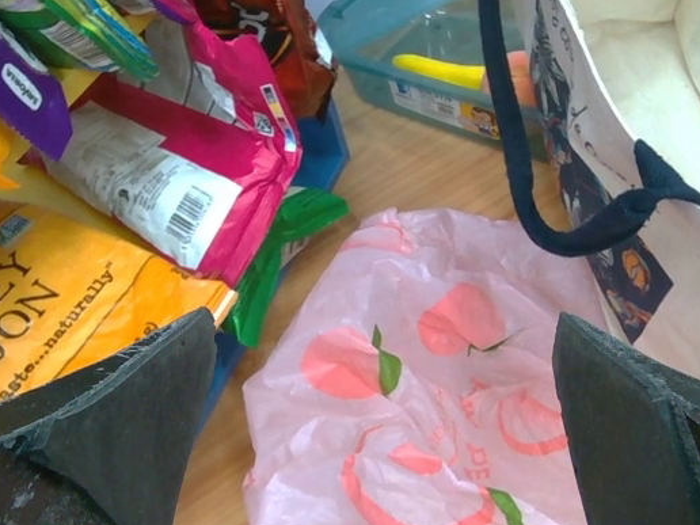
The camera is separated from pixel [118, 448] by 3.8 inches.
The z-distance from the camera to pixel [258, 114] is 14.9 inches.
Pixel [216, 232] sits 14.7 inches from the camera.
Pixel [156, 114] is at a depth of 16.9 inches.
